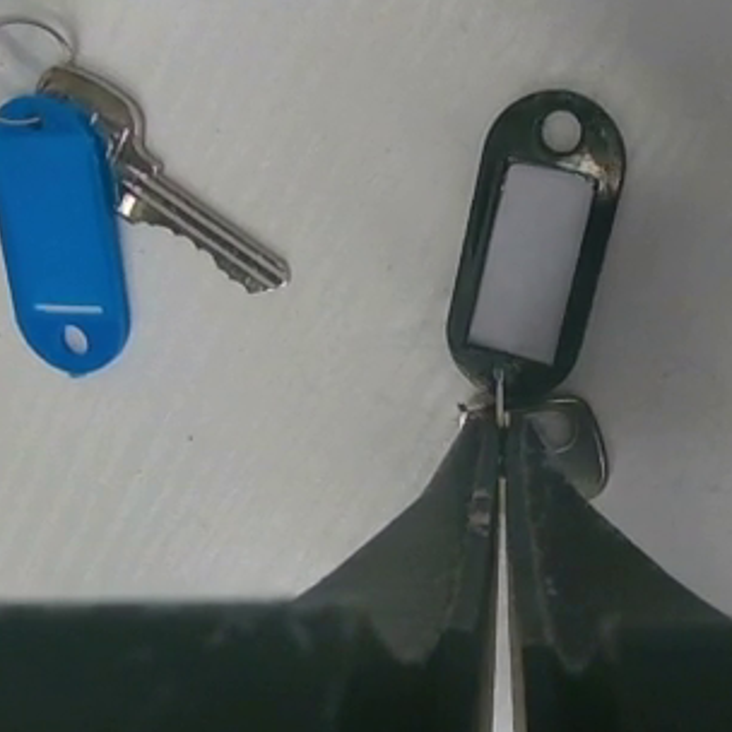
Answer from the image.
### Which way sideways should the thin silver key at [152, 196] move so that it sits halfway across the photo horizontally?
A: right
B: left
A: right

### Which horizontal direction must the blue-tagged key at [44, 152] itself travel to be centred in the picture?
A: left
B: right
B: right

